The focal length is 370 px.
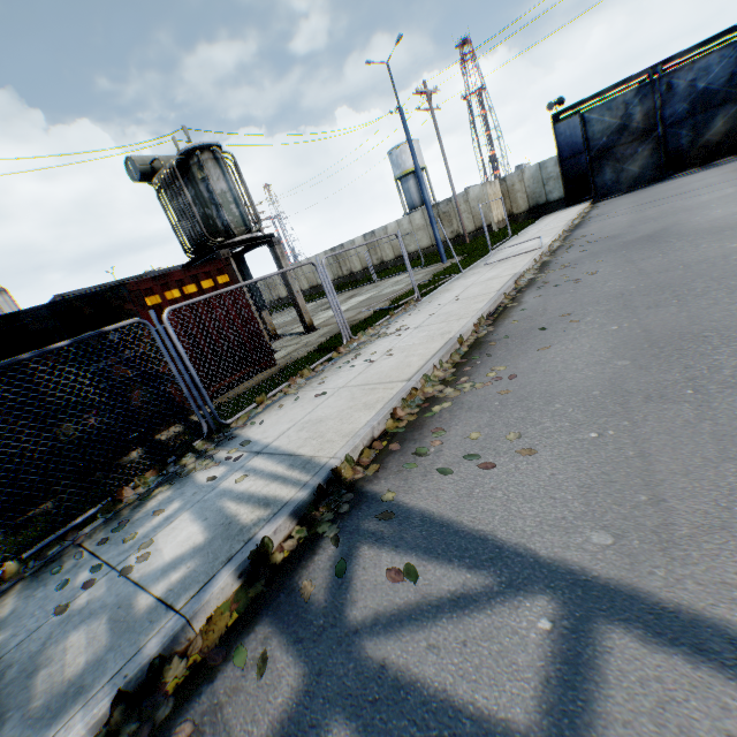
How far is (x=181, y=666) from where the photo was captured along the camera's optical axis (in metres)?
2.47

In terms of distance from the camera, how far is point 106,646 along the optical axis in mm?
2627

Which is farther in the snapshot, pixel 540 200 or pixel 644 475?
pixel 540 200

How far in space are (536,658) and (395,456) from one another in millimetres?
2295

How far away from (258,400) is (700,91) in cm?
3015

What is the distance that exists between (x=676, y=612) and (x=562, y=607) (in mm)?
504

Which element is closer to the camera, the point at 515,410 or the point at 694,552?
the point at 694,552

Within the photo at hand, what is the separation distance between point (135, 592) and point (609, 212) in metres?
21.3

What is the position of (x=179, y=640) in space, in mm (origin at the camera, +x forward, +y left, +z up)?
(2568, 1320, -1898)

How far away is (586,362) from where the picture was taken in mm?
4465

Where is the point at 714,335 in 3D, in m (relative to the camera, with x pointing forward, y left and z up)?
(4.00, -3.76, 0.36)

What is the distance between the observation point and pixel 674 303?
5.16 m

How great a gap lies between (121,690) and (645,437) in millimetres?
4080

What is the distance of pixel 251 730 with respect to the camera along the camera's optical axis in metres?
1.97

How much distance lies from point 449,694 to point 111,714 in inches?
80.7

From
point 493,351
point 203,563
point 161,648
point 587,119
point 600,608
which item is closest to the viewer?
point 600,608

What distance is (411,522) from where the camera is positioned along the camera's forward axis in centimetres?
300

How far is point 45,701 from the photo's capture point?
2367 mm

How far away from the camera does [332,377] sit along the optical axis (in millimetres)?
7047

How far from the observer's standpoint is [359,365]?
7.11 m

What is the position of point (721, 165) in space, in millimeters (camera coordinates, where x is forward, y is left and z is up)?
(18938, -18139, 10445)

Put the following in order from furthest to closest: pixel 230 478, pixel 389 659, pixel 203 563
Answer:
pixel 230 478 > pixel 203 563 > pixel 389 659

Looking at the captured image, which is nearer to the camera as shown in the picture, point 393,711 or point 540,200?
point 393,711
